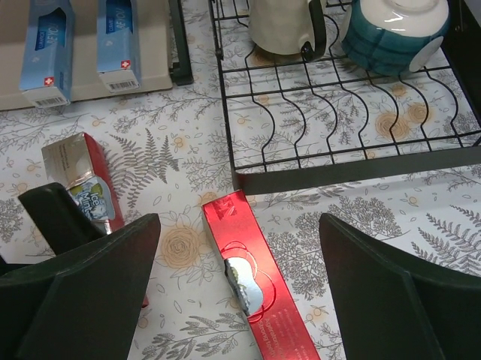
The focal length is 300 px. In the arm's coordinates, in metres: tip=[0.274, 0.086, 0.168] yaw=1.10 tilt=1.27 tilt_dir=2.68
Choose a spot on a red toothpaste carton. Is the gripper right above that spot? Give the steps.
Red toothpaste carton: pixel (252, 254)
Spot straight below the gripper: (244, 256)
Gap right in the picture ≈ 0.006 m
Gap up in the picture ≈ 0.001 m
Picture right, in the arm's axes = (cos(yaw), sin(yaw)) = (cos(1.10), sin(1.10)) = (0.454, 0.891)
Picture up, in the arm's axes = (-sin(yaw), cos(yaw)) = (-0.891, 0.454)
Move = gap right × picture right + gap up × picture up = 0.006 × (0.454, 0.891) + 0.001 × (-0.891, 0.454) = (0.002, 0.006) m
Goal = tip + move = (0.274, 0.086) + (0.002, 0.006) = (0.276, 0.092) m
Distance to move = √(0.002² + 0.006²) = 0.006 m
Lined up (within 0.02 m)? 0.006 < 0.02, so yes
